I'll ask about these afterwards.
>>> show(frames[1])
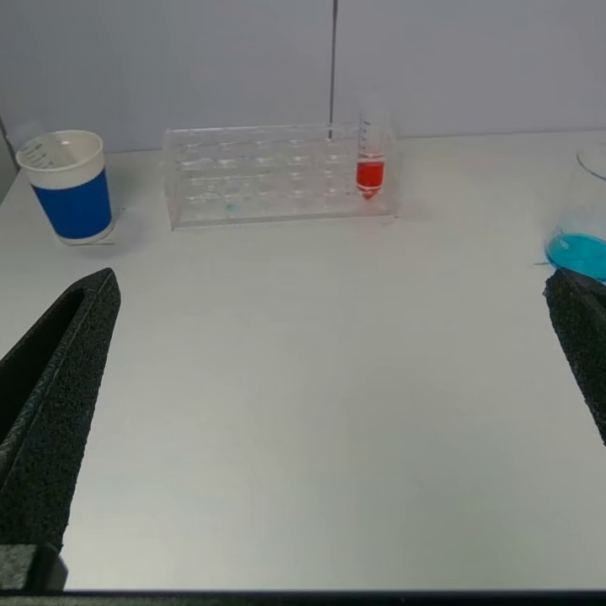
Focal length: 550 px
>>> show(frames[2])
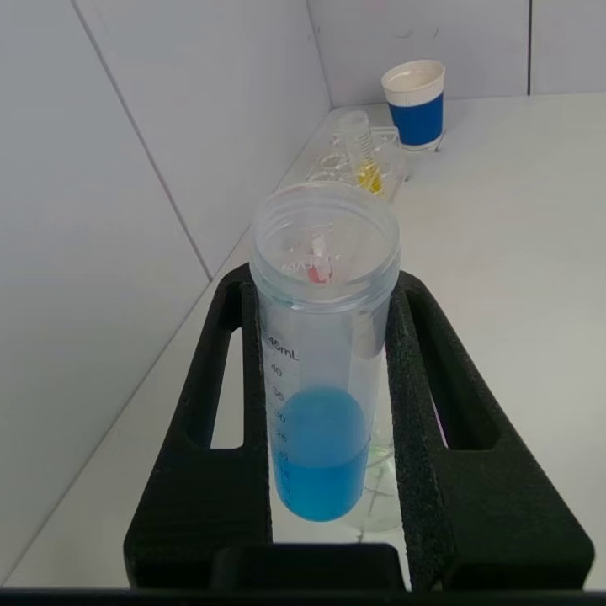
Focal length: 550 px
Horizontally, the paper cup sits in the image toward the right.
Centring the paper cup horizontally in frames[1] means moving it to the right.
